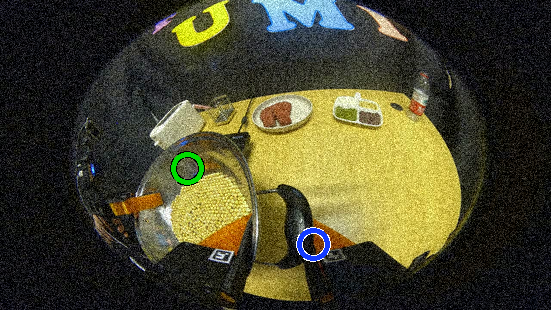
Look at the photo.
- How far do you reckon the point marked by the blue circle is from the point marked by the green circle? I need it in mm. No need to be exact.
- About 243 millimeters
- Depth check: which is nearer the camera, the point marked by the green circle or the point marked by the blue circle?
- The point marked by the blue circle
